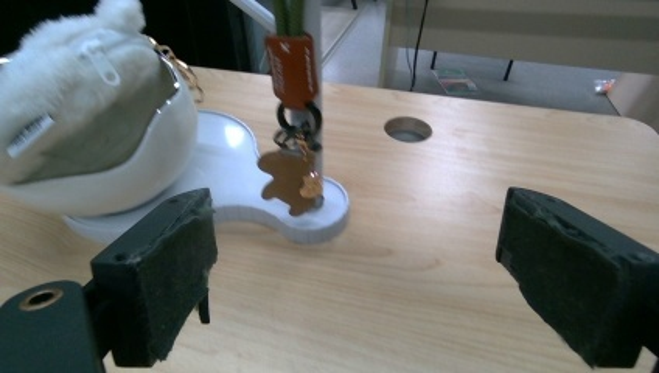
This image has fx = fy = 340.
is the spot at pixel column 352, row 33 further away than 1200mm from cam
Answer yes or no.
Yes
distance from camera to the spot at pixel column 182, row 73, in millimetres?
258mm
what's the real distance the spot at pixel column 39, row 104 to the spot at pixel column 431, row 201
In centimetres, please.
25.5cm
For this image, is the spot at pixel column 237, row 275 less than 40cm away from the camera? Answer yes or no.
Yes
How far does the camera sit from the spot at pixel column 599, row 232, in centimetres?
6.6cm
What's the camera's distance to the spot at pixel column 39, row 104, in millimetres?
157mm
